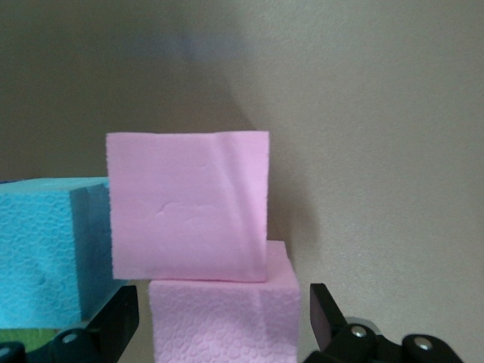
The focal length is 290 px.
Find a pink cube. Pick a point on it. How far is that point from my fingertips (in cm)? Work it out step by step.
Where the fingertips would meet: pixel (224, 289), depth ≈ 16.4 cm
Pink cube: pixel (223, 321), depth ≈ 11.3 cm
Ahead = object depth - fingertip depth = 11.3 - 16.4 = -5.1 cm
Right of the fingertips ≈ 0.3 cm
Down from the fingertips ≈ -0.6 cm
Straight-line distance = √(ahead² + right² + down²) = √((-5.1)² + 0.3² + (-0.6)²) = 5.1 cm
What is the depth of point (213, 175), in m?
0.110
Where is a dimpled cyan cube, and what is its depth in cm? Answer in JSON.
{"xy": [45, 249], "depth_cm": 11.4}
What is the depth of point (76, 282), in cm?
11.5
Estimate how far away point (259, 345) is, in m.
0.114
